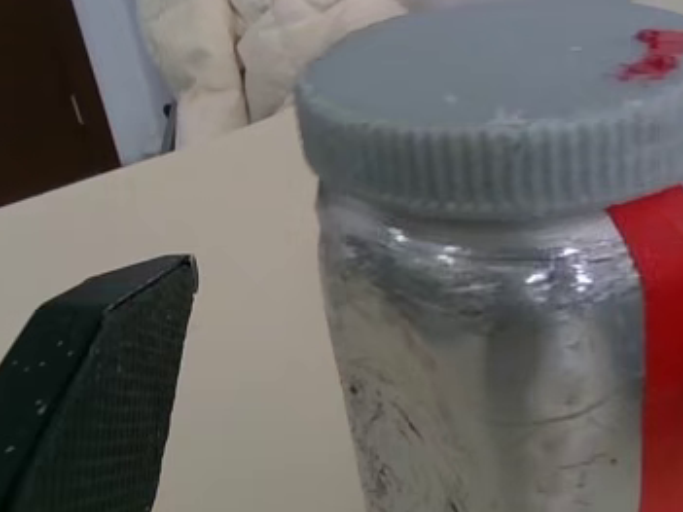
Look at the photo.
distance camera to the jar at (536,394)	74 mm
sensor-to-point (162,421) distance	89 mm
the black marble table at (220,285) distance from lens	not in this picture
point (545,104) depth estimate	65 mm
